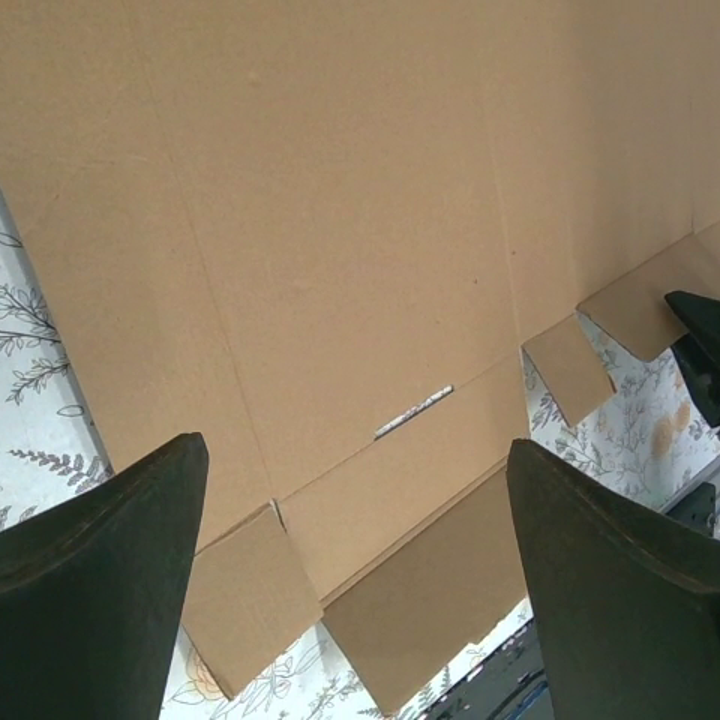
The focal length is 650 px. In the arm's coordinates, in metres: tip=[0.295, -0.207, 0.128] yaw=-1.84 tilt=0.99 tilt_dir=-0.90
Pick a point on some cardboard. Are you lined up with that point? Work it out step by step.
Cardboard: at (332, 188)
Going straight down, the gripper lands at: (147, 385)
Offset right in the picture ≈ 0.084 m
Offset up in the picture ≈ 0.077 m
Picture right, in the arm's axes = (cos(yaw), sin(yaw)) = (cos(-1.84), sin(-1.84)) = (-0.266, -0.964)
Picture up, in the arm's axes = (-sin(yaw), cos(yaw)) = (0.964, -0.266)
Move = offset right * picture right + offset up * picture up = 0.084 * (-0.266, -0.964) + 0.077 * (0.964, -0.266) = (0.052, -0.101) m
Target = tip + move = (0.295, -0.207) + (0.052, -0.101) = (0.347, -0.308) m
Distance to move = sqrt(0.052^2 + (-0.101)^2) = 0.114 m
Lined up (within 0.02 m)? 0.114 >= 0.02, so no
